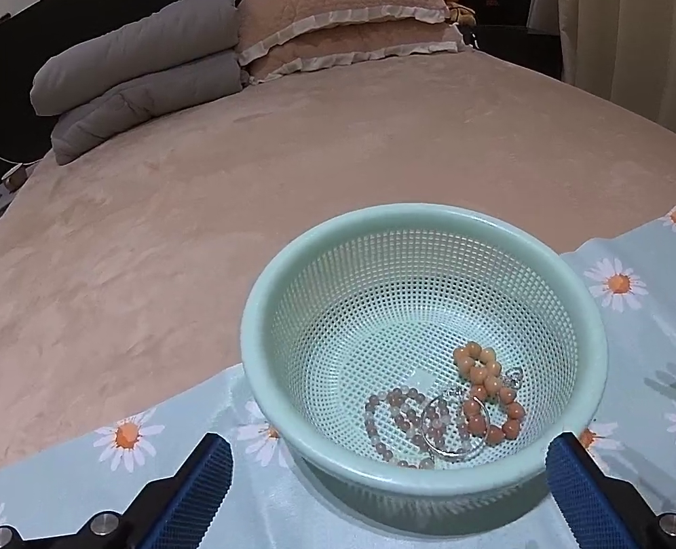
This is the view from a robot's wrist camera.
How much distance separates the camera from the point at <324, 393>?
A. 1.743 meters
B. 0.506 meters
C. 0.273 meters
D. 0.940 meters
C
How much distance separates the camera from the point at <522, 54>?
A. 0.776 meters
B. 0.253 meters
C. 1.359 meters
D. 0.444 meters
C
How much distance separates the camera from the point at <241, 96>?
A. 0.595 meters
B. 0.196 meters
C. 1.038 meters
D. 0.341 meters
C
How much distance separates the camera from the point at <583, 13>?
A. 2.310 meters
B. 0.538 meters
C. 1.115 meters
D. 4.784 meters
C
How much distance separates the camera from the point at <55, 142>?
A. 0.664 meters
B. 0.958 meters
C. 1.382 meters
B
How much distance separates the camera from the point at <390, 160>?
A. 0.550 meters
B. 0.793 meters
A
